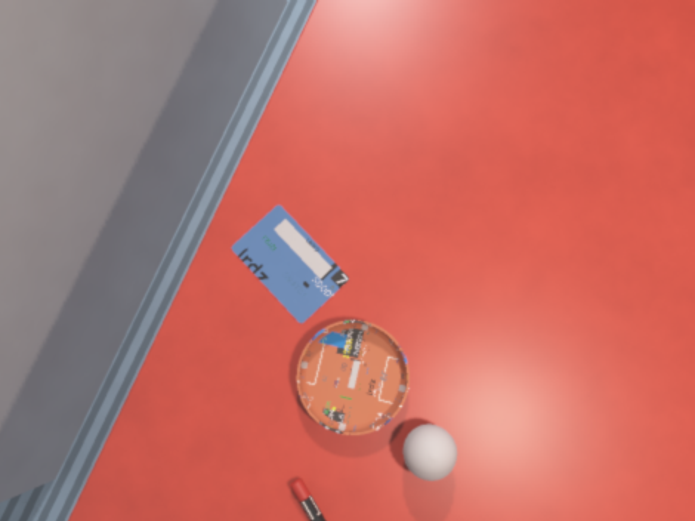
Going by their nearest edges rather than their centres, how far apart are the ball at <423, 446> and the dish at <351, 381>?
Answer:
1.6 cm
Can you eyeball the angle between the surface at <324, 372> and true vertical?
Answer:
90 degrees
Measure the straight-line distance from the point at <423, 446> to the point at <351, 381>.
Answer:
7.6 cm
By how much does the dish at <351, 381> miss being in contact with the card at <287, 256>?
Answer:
1.8 cm
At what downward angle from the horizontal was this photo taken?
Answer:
81 degrees
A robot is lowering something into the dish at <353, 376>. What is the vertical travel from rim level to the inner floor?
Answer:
1.2 cm
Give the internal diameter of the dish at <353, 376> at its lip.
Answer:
8.3 cm
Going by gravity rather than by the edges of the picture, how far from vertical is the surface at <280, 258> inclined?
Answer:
90 degrees
